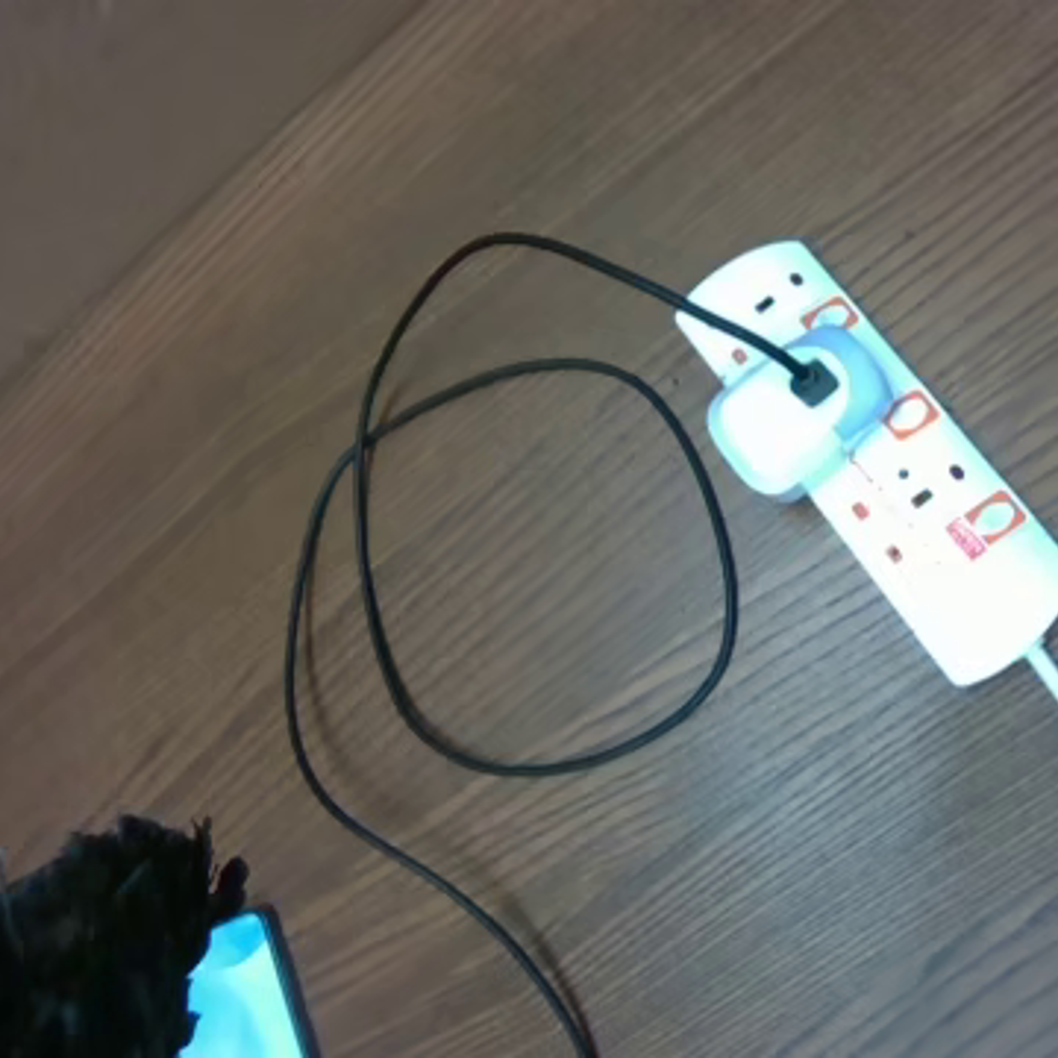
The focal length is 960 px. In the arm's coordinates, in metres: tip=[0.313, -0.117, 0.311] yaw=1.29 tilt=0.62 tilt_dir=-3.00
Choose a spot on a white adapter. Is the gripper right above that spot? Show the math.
White adapter: pixel (971, 571)
Spot straight below the gripper: (892, 705)
Offset right in the image ≈ 0.034 m
Offset up in the image ≈ 0.053 m
Image right, in the arm's axes = (cos(yaw), sin(yaw)) = (cos(1.29), sin(1.29)) = (0.277, 0.961)
Image up, in the arm's axes = (-sin(yaw), cos(yaw)) = (-0.961, 0.277)
Move = offset right × image right + offset up × image up = 0.034 × (0.277, 0.961) + 0.053 × (-0.961, 0.277) = (-0.042, 0.047) m
New position = tip + move = (0.313, -0.117) + (-0.042, 0.047) = (0.271, -0.070) m
Distance to move = √((-0.042)² + 0.047²) = 0.063 m
Lined up (within 0.02 m)? 0.063 ≥ 0.02, so no
